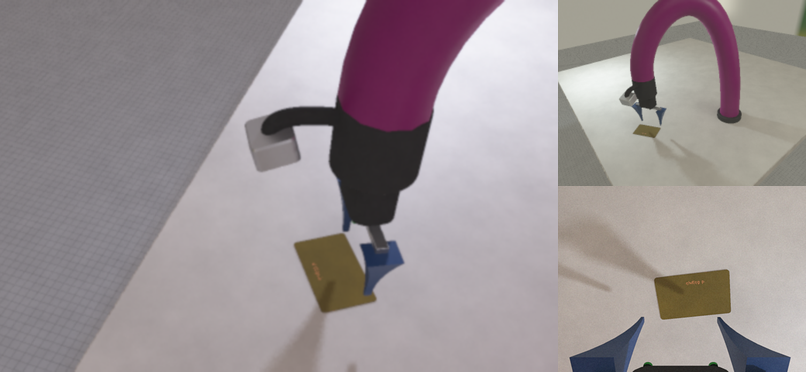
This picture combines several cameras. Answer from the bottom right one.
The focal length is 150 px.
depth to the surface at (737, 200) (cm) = 14.6
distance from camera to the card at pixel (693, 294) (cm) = 17.1
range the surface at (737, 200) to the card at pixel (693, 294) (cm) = 10.9
